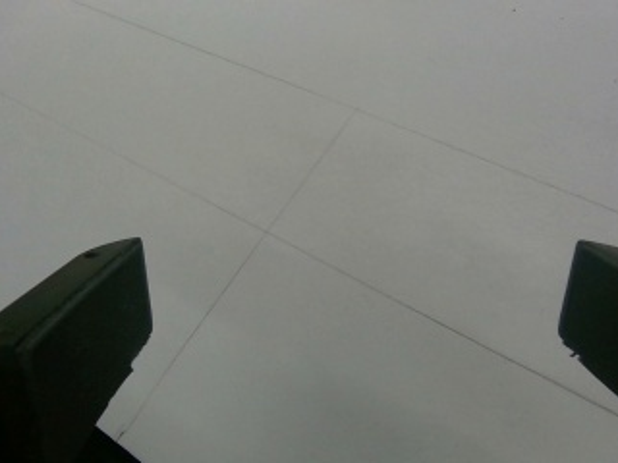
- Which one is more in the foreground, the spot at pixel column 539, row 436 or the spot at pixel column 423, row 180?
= spot at pixel column 539, row 436
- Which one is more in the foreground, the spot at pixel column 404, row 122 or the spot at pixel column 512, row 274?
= spot at pixel column 512, row 274
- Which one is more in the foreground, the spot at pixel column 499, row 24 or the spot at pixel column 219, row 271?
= spot at pixel column 219, row 271
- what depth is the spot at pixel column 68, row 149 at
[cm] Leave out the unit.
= 24.4
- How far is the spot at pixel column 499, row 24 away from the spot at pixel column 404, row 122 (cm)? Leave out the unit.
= 10.7
